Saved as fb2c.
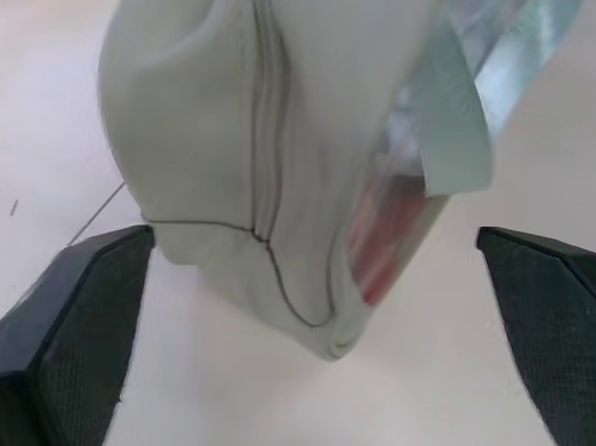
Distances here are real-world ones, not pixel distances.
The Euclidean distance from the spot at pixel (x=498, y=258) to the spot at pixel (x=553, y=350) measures 2.2 cm.
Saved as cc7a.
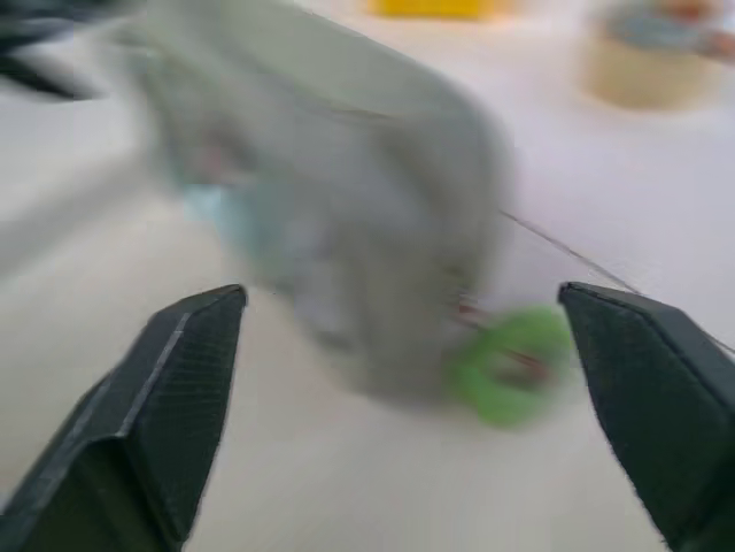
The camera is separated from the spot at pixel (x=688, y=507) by 6.4 cm.
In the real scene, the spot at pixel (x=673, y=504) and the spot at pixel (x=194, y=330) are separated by 7.8 cm, point to point.
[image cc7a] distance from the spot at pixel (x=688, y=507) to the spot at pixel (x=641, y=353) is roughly 2.2 cm
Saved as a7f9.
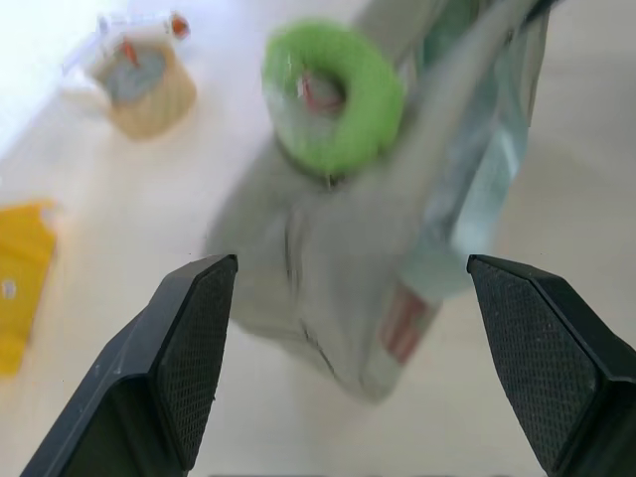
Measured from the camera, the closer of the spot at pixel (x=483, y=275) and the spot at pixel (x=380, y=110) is the spot at pixel (x=483, y=275).
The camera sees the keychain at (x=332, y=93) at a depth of 16.7 cm.
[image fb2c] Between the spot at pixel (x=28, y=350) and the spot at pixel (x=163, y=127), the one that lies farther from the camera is the spot at pixel (x=163, y=127).
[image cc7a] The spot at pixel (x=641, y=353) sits 7.3 cm from the camera.
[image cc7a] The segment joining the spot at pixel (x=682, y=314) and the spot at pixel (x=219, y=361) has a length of 8.1 cm.
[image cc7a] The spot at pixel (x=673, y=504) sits 6.7 cm from the camera.
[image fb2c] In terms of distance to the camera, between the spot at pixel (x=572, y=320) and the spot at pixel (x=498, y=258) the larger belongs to the spot at pixel (x=498, y=258).
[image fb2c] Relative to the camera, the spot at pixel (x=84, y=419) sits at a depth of 6.7 cm.
